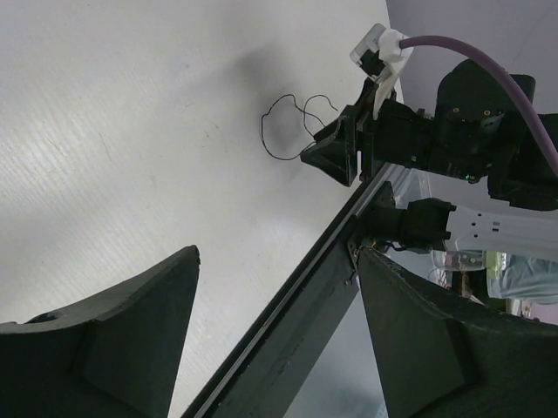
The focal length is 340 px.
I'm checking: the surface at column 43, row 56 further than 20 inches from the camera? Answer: Nope
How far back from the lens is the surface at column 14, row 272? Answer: About 24.5 centimeters
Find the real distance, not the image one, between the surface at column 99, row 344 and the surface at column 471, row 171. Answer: About 34.7 centimeters
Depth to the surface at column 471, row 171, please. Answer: About 32.9 centimeters
